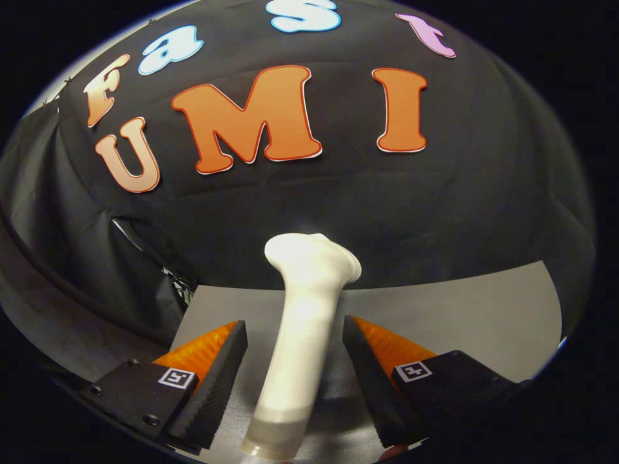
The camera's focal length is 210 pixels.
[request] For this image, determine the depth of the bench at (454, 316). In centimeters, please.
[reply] 17.4 centimetres
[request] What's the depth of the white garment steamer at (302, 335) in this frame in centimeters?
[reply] 13.1 centimetres
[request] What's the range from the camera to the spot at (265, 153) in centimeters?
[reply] 53.9 centimetres
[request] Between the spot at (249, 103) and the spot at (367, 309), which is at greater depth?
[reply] the spot at (249, 103)
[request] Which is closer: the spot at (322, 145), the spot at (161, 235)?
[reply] the spot at (322, 145)
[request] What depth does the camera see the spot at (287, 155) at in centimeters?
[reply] 54.9 centimetres
